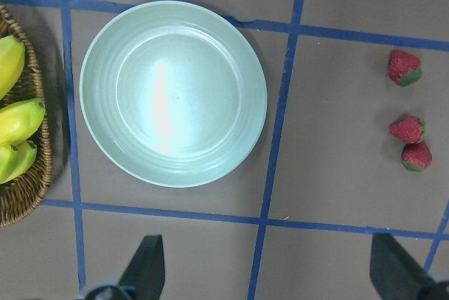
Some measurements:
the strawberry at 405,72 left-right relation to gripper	right
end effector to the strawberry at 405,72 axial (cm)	22
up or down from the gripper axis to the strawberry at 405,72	up
